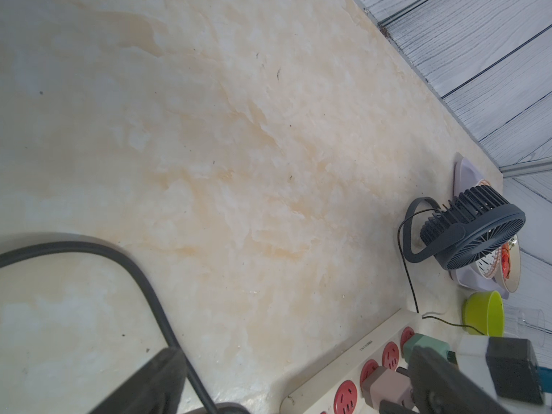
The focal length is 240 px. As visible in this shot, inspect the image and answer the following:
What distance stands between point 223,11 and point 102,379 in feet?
1.003

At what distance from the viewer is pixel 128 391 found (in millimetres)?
69

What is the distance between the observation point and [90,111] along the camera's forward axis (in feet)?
0.594

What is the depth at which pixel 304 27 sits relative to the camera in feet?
0.994

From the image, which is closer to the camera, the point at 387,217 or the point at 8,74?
the point at 8,74

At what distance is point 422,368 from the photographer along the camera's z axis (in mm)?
78

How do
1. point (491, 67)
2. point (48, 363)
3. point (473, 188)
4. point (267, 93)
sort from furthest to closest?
point (491, 67), point (473, 188), point (267, 93), point (48, 363)

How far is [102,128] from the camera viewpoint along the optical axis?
0.184m

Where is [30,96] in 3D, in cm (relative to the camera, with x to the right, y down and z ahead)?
(-15.6, -6.6, 16.5)

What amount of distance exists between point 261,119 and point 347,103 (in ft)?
0.481

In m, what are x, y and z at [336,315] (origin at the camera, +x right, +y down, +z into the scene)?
(0.075, 0.125, 0.294)

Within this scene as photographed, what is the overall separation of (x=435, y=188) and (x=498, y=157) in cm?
39.9

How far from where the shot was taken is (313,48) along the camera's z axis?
1.013ft

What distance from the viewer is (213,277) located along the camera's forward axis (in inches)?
8.58

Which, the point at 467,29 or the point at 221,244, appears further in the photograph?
the point at 467,29

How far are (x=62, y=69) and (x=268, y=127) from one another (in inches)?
6.39

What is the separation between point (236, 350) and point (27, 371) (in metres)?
0.139

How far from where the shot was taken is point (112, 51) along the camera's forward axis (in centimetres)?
19.1

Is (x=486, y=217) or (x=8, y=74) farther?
(x=486, y=217)

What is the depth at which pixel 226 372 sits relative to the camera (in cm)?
21.7

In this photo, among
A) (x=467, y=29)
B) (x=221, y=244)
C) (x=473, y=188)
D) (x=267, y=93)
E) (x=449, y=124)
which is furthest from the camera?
(x=449, y=124)

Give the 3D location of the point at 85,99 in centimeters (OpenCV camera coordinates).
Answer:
(-13.3, -7.1, 18.0)

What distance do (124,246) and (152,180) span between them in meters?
0.051
